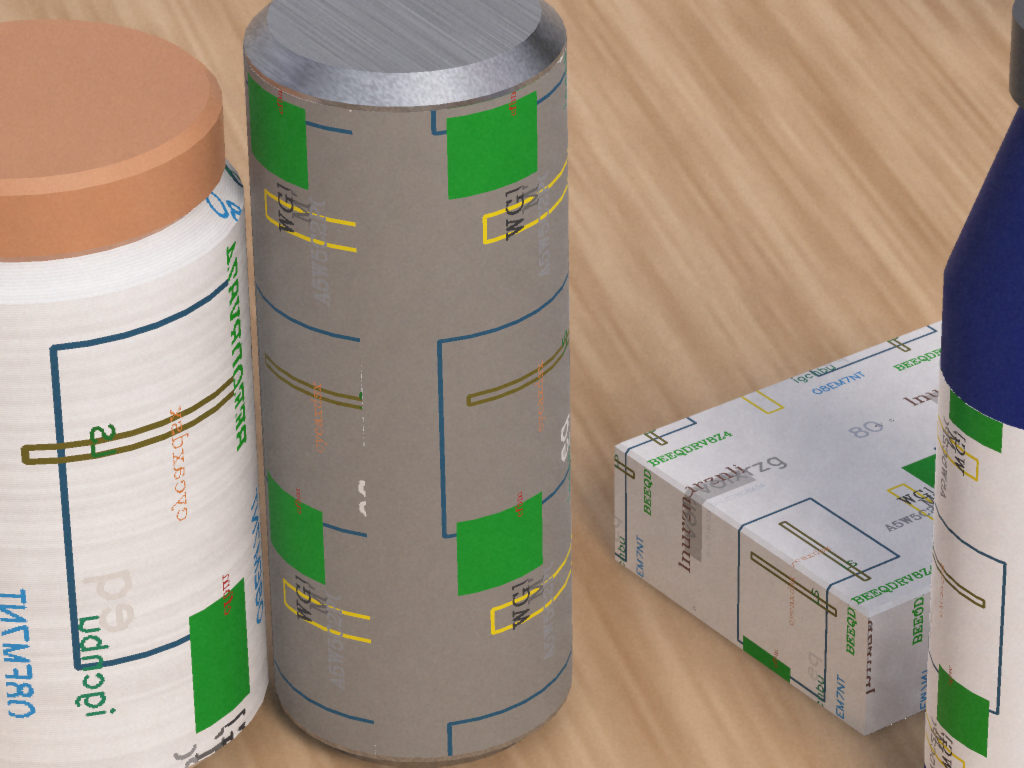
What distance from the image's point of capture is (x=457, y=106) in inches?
27.03

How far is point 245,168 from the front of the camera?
0.95 meters

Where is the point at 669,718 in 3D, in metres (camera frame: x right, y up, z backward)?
(0.028, -0.059, -0.765)

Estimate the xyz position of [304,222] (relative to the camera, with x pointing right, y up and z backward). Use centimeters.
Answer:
(-3.4, 2.6, -70.1)

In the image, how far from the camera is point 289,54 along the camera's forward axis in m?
0.69

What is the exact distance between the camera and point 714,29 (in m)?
1.01

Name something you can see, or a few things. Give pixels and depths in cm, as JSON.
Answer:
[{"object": "box", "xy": [803, 524], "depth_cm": 77.1}]

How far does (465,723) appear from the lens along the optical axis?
0.74 meters

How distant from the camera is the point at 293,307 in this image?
71.2cm

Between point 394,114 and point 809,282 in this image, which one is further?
point 809,282

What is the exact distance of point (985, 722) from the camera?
70.1cm

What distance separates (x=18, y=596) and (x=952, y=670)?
0.15 m

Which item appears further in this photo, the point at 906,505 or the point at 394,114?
the point at 906,505

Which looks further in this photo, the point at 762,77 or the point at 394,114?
the point at 762,77

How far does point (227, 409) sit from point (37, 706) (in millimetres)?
60

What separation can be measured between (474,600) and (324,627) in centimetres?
2.7

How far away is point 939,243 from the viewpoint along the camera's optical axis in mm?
920

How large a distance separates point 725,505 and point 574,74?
23.8 centimetres
